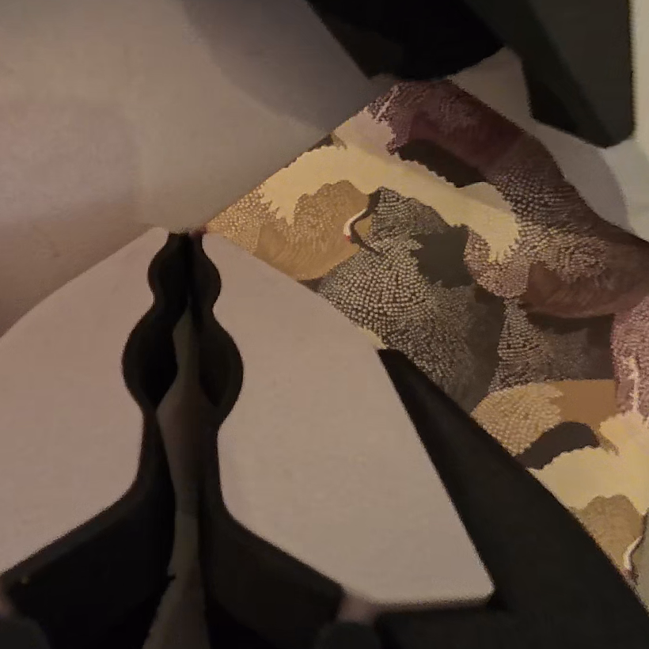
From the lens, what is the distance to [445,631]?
66 millimetres

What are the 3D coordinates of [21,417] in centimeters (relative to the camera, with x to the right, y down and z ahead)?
(-3.9, 1.2, 7.6)

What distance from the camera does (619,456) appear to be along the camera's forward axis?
149 millimetres

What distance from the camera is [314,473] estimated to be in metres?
0.078

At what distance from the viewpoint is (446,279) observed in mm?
147

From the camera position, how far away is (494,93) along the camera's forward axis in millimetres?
122

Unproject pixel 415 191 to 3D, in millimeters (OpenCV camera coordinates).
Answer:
(18, -30, 145)

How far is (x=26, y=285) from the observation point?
0.468 ft

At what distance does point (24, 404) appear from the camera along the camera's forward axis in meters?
0.078

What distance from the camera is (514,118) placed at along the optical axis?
123mm

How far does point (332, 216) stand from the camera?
0.145 meters
